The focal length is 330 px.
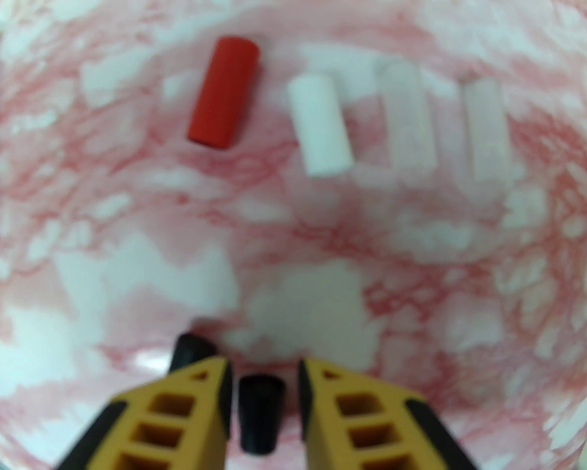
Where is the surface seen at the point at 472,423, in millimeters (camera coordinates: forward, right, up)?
(107, 80, -84)

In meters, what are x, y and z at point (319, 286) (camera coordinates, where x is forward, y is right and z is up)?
(0.109, 0.009, -0.017)

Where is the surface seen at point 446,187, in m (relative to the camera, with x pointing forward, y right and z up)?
(0.105, 0.054, 0.016)

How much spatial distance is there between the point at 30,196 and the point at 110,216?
0.054 metres

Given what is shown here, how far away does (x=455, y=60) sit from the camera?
0.102 m

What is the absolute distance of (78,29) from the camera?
0.112m

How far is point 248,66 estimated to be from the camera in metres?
0.097

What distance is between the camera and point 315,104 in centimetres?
9.4

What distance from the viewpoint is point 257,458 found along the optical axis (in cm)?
11.3

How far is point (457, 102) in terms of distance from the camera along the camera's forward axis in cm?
10.3

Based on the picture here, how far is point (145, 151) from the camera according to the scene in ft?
0.365

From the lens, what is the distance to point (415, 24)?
102 millimetres

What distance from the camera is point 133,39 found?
0.110 metres

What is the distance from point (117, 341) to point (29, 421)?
12.3 centimetres

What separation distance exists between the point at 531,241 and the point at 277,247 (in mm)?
101

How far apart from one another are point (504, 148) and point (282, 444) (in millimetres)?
141

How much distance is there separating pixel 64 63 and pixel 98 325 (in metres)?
0.126

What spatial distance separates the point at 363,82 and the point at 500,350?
0.383 feet
